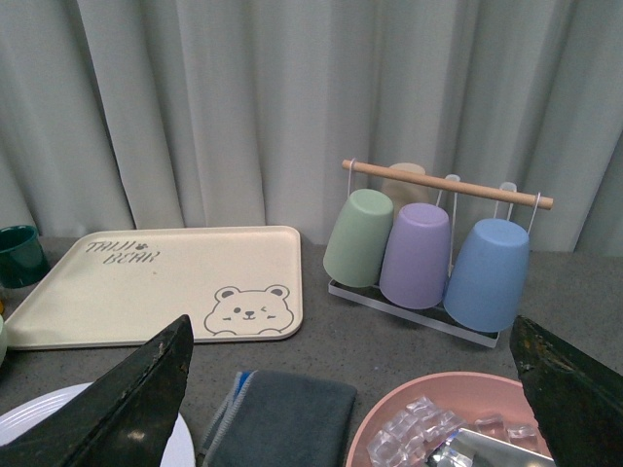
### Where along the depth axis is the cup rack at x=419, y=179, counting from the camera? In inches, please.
around 19.2 in

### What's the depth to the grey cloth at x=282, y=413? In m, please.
around 0.369 m

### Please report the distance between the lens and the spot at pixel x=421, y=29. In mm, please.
around 516 mm

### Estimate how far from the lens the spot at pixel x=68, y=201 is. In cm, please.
around 64.9 cm

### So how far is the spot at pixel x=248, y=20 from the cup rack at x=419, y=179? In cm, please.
around 31.3 cm

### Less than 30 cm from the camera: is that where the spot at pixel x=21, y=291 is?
no

